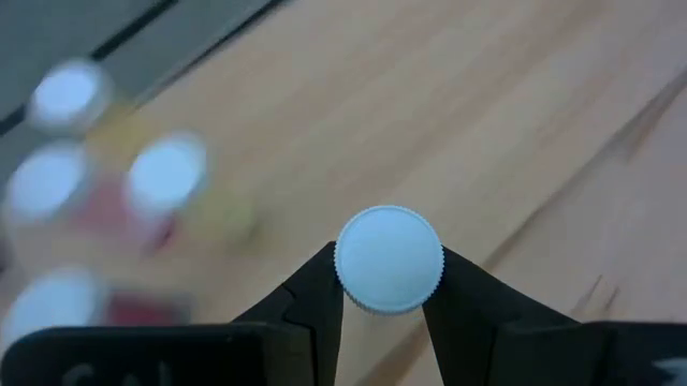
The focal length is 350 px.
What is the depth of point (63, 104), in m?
0.129
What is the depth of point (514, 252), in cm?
19.8
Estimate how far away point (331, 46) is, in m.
0.206
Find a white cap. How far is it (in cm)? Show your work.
Pixel: (388, 251)
Edges: (335, 260), (442, 260)
Apparent size = 442 - 335 = 107 px
True size ~ 2.6 cm
Distance from the camera = focal length * true size / apparent size = 350 * 2.6 / 107 = 8.5 cm
